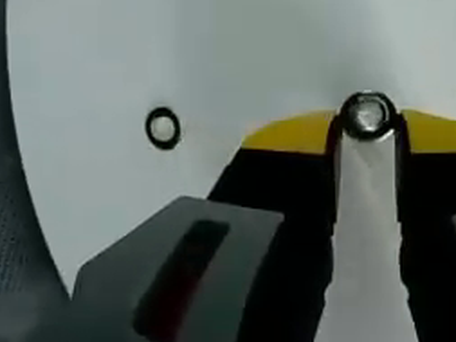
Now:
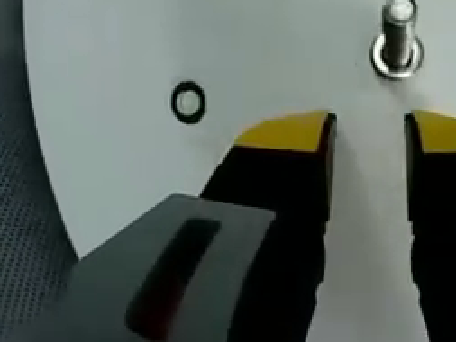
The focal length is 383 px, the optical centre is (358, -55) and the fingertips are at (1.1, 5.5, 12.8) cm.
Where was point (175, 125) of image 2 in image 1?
[150, 150]
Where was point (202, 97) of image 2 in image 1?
[177, 125]
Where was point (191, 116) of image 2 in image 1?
[167, 142]
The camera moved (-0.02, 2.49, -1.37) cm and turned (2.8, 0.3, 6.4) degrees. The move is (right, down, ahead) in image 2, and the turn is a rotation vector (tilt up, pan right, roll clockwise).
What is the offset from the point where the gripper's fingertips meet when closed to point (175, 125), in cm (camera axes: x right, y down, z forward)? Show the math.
Same point in image 1: (150, 150)
Lens distortion: too large to triangulate
Depth by eye ≈ 13.5 cm
Right of the camera ≈ -7.7 cm
Down from the camera ≈ 7.6 cm
Offset = (right, down, depth) − fingertips = (-7.7, 7.6, 13.5) − (1.1, 5.5, 12.8) = (-8.8, 2.1, 0.7) cm
Between the fingers? no
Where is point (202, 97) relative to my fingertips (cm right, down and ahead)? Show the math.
Same point in image 1: (177, 125)
Lens distortion: too large to triangulate
Depth by eye ≈ 14.1 cm
Right of the camera ≈ -6.5 cm
Down from the camera ≈ 6.4 cm
Offset = (right, down, depth) − fingertips = (-6.5, 6.4, 14.1) − (1.1, 5.5, 12.8) = (-7.6, 0.9, 1.3) cm
Between the fingers? no
